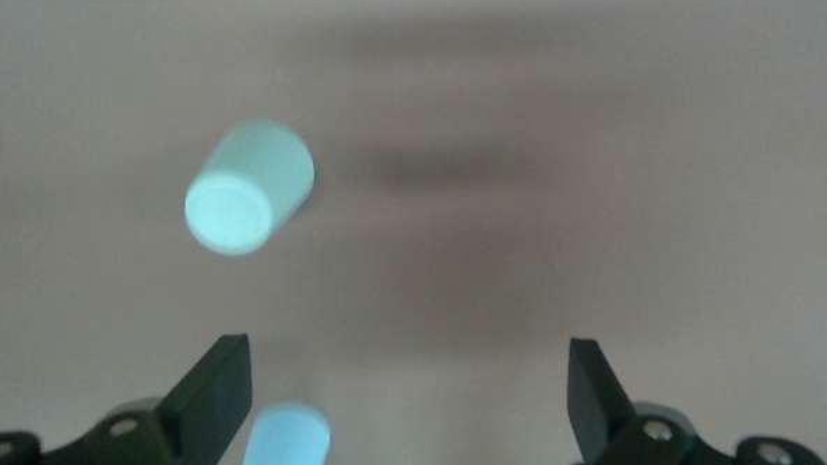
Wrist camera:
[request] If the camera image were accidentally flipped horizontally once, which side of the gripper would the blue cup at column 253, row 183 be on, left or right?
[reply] right
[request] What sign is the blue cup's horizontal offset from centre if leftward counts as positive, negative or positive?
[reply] positive
